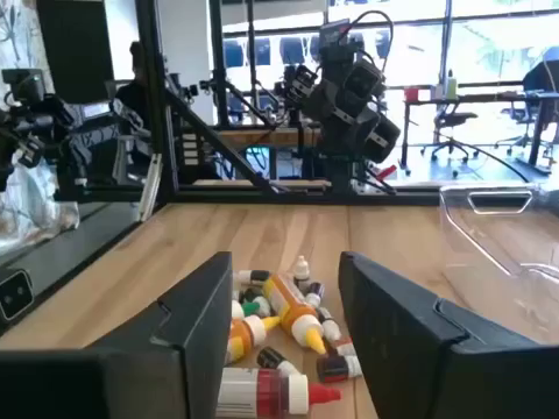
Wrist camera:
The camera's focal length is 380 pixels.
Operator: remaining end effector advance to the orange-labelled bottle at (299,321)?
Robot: ~201 millimeters
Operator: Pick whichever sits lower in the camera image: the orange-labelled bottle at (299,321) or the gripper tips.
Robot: The orange-labelled bottle at (299,321)
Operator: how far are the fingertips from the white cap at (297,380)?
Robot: ~210 millimeters
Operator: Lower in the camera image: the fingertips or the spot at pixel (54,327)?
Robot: The spot at pixel (54,327)
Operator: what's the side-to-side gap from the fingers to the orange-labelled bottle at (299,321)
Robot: Right by 28 millimeters
